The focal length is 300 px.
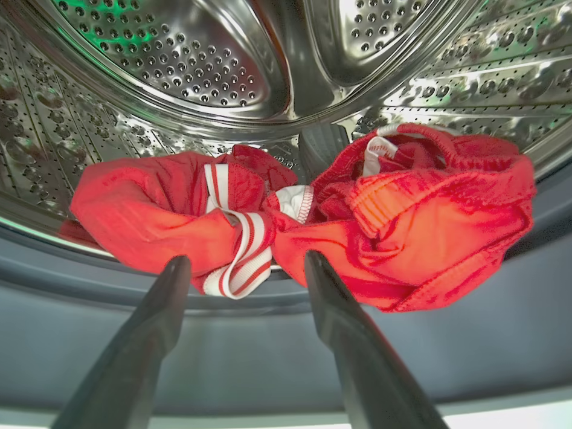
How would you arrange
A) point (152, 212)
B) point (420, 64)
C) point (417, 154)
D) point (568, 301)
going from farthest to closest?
point (420, 64), point (417, 154), point (152, 212), point (568, 301)

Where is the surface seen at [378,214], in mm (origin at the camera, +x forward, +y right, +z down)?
(121, 36, 0)

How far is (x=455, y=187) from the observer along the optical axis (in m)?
0.119

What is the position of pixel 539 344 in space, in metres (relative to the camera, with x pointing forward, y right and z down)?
(0.111, 0.091, 0.047)

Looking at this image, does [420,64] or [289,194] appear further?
[420,64]

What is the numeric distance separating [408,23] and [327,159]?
0.177 m

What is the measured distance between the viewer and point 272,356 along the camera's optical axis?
0.143m

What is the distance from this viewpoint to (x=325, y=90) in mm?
378

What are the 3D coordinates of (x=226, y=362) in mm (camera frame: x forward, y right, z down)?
(141, -29, 72)

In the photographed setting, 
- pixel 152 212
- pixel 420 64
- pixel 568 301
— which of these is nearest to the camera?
pixel 568 301

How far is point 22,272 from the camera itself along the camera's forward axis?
124 millimetres

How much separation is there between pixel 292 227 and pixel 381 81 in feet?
0.940

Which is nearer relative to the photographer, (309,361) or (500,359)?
(500,359)

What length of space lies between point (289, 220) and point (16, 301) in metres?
0.135

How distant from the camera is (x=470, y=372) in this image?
0.402 ft

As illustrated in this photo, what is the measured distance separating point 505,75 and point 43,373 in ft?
1.234

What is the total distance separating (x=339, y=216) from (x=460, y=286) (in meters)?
0.064

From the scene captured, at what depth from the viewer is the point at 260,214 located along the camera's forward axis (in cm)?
16.5

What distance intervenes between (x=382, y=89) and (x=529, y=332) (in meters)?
0.323

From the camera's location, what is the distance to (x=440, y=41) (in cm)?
31.8

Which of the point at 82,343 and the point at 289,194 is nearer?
the point at 82,343

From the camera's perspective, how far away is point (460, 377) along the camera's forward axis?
0.124 meters

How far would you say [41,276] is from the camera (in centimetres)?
12.8
